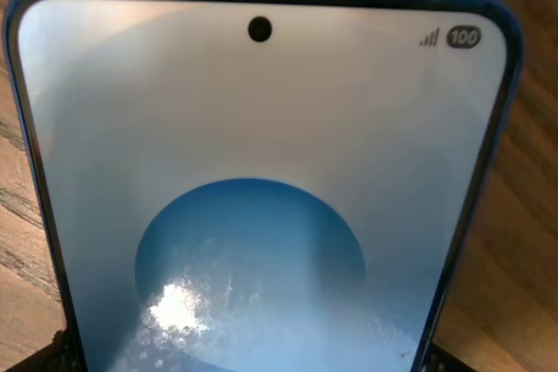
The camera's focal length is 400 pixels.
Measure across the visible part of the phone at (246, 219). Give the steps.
Physical span ≈ 7.7 cm
Edges: (44, 219), (468, 219)
Span in the image = 468 − 44 = 424 px
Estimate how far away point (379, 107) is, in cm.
6.2
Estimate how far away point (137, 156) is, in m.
0.067
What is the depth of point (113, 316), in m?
0.082
